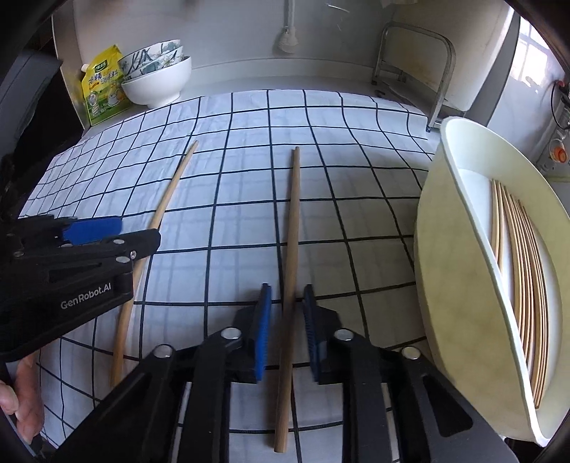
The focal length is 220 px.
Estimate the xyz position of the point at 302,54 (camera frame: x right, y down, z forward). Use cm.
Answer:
(3.3, -38.2, 32.2)

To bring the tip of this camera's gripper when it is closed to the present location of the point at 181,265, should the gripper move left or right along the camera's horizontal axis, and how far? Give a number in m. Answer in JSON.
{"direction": "left", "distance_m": 0.072}

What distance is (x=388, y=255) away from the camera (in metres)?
0.143

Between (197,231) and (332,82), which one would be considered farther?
(332,82)

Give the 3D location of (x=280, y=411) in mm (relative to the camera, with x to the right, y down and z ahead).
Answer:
(-3, 89, 91)

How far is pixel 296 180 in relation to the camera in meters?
0.177

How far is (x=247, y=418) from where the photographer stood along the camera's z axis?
0.089 meters

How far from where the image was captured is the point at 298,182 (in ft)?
0.579

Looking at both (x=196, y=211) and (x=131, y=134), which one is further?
(x=131, y=134)

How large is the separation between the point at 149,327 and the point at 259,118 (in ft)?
0.808

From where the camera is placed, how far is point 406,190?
7.01 inches

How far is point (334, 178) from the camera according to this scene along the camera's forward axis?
0.182m

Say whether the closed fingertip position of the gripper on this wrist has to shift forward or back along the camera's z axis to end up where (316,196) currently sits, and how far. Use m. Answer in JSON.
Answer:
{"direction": "forward", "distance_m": 0.041}

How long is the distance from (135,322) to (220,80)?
0.453 metres

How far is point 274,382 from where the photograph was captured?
10.2 centimetres

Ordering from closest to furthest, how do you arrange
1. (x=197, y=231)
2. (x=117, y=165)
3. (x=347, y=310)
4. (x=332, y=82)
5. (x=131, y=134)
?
(x=347, y=310), (x=197, y=231), (x=117, y=165), (x=131, y=134), (x=332, y=82)

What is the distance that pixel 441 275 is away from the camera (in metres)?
0.086

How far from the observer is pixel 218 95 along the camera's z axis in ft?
0.770

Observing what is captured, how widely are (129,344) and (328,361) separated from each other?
125 millimetres

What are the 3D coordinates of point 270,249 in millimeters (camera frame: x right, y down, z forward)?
(-10, 4, 145)

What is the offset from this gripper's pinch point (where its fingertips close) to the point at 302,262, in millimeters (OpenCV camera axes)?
(9, -24, 11)

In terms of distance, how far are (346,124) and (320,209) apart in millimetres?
150

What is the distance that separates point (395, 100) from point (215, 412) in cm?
45.9

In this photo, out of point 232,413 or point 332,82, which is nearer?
point 232,413

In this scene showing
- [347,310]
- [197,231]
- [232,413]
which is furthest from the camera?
[197,231]

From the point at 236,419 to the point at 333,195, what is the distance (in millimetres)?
171

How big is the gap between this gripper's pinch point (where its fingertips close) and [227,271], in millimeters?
43
